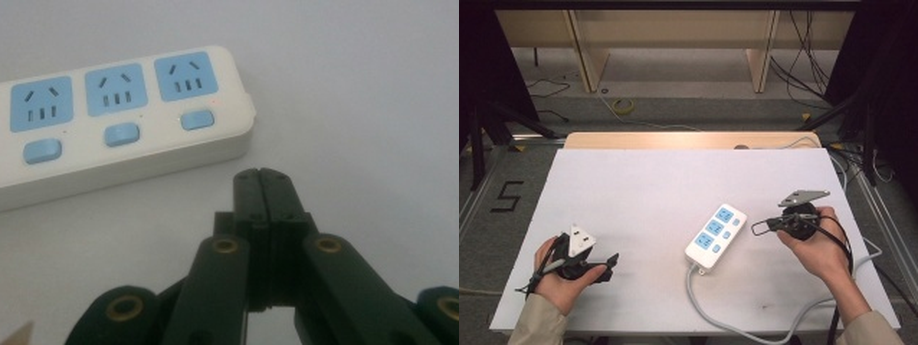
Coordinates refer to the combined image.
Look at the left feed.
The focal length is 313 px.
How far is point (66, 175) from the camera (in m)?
0.163
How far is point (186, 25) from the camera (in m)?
0.247
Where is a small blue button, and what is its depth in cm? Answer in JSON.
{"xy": [123, 133], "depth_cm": 16.8}
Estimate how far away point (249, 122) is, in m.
0.178
